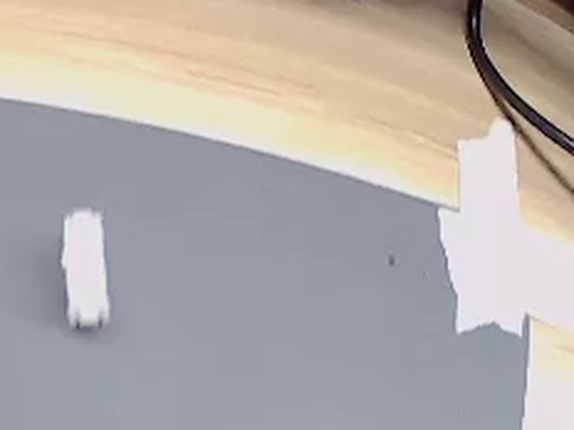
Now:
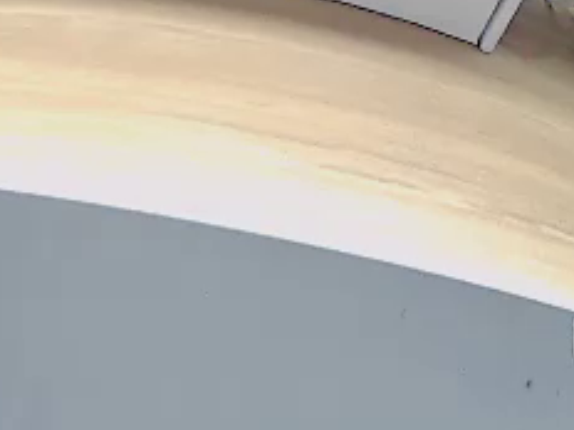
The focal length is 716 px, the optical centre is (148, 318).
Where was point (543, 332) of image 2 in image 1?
[407, 219]
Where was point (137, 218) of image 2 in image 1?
[37, 110]
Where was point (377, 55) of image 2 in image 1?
out of view
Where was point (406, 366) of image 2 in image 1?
[269, 234]
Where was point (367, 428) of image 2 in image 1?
[232, 283]
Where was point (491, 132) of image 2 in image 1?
[358, 60]
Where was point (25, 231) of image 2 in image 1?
out of view
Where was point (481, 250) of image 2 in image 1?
[343, 148]
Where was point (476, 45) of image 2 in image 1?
out of view
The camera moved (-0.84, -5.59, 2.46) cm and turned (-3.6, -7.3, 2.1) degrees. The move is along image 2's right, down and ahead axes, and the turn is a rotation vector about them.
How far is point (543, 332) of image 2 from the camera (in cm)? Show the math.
In image 1: (407, 219)
Lens distortion: too large to triangulate
Depth by eye ≈ 18.5 cm
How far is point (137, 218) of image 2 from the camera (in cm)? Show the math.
In image 1: (37, 110)
Lens distortion: too large to triangulate
Depth by eye ≈ 20.3 cm
